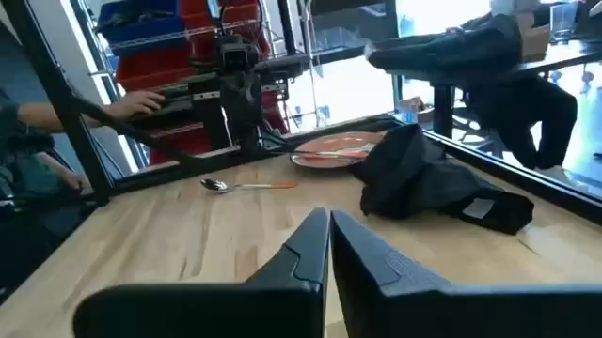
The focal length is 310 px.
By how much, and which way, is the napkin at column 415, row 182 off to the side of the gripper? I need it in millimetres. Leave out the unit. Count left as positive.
-139
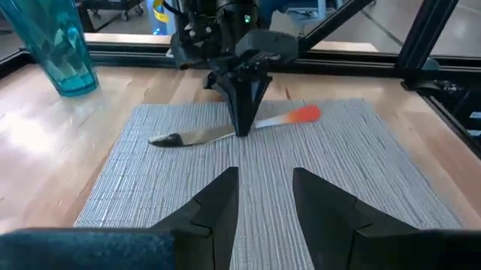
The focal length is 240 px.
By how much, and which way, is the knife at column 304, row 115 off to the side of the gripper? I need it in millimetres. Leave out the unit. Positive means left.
-79
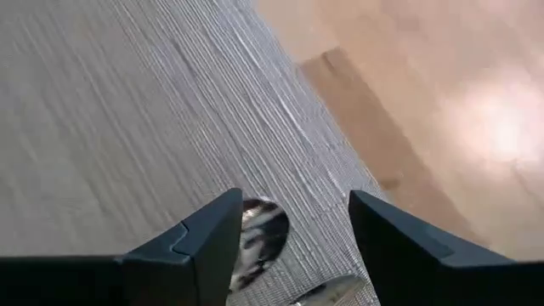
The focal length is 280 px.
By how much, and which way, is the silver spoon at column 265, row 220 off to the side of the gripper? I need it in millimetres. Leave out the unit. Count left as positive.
13
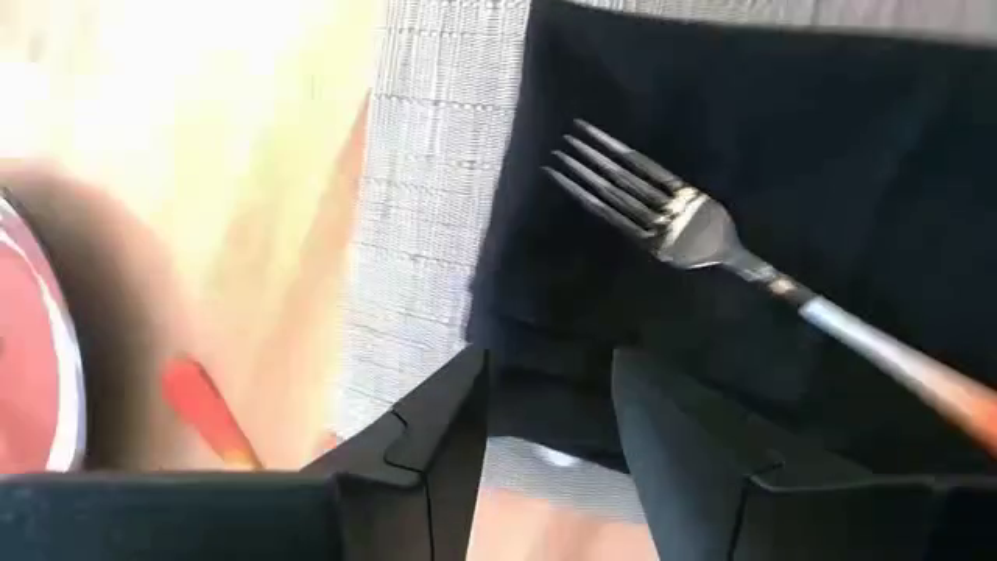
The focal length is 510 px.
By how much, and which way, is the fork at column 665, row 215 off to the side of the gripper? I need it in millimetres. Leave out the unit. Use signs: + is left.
-34
